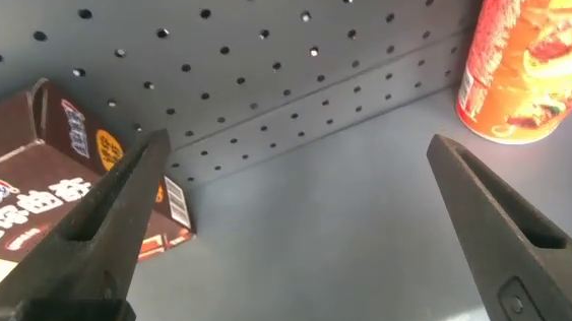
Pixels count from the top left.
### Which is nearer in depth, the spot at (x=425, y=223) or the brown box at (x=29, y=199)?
The brown box at (x=29, y=199).

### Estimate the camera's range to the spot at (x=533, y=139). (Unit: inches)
Approximately 9.4 in.

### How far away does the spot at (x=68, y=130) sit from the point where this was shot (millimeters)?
Approximately 159 mm.

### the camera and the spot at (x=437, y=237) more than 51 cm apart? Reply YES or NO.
NO.

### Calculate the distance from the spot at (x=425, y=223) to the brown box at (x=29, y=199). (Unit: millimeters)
Approximately 237 mm.

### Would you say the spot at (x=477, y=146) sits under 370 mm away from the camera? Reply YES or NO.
YES.

